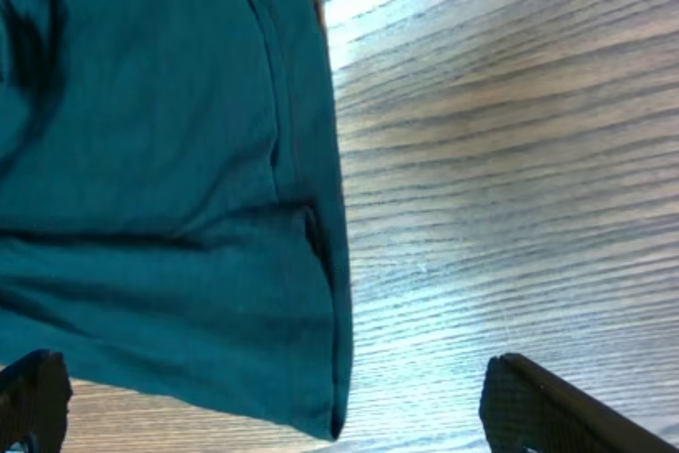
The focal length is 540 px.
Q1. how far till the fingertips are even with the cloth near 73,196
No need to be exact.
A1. Still 17 centimeters.

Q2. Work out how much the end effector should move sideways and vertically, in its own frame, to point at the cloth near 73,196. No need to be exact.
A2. It's 10 centimeters left and 5 centimeters down.

